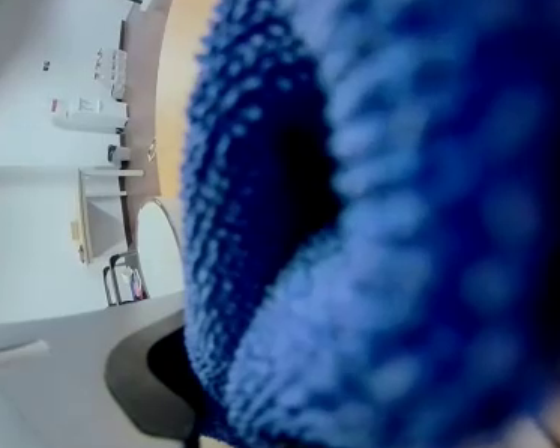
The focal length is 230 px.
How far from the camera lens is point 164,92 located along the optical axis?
11.48 inches

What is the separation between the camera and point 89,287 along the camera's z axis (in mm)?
2406

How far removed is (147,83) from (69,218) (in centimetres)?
207.1

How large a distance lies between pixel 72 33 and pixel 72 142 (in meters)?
2.28

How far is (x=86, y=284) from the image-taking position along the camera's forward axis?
2.38 m

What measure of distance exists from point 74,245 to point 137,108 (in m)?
2.01

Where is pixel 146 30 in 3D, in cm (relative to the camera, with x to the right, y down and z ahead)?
(-193.7, -270.4, 217.4)

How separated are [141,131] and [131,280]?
1829 millimetres

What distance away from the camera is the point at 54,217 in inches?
85.42

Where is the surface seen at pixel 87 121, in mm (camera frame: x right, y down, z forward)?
(-2709, -1317, 2314)

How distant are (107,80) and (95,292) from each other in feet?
10.63

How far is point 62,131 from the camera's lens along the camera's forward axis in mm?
2127

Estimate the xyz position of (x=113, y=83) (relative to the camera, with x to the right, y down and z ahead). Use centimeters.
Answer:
(-271.7, -215.7, 263.1)

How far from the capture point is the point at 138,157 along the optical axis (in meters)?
2.40

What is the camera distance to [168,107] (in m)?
0.29

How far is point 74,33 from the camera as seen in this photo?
2118 millimetres

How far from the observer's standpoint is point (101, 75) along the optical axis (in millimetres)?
2489
